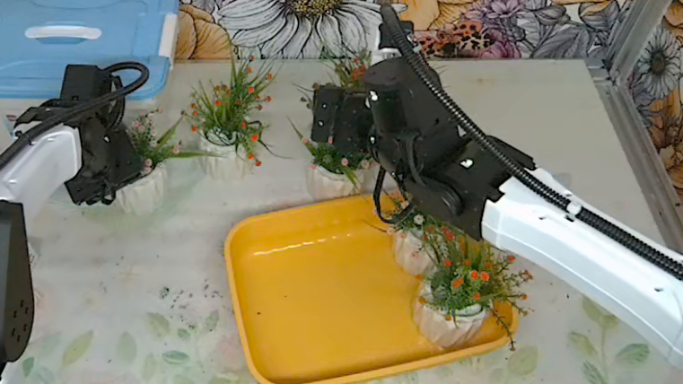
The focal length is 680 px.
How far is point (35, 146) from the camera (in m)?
0.654
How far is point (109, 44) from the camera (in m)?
1.019
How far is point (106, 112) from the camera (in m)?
0.833
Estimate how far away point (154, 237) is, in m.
1.020
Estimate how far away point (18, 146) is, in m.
0.639
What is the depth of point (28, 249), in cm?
54.9
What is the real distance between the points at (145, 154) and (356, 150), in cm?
35.6
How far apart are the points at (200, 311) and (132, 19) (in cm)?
45.8
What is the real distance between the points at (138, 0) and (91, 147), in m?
0.417
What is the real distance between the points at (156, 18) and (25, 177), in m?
0.511
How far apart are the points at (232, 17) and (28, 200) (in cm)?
68.6
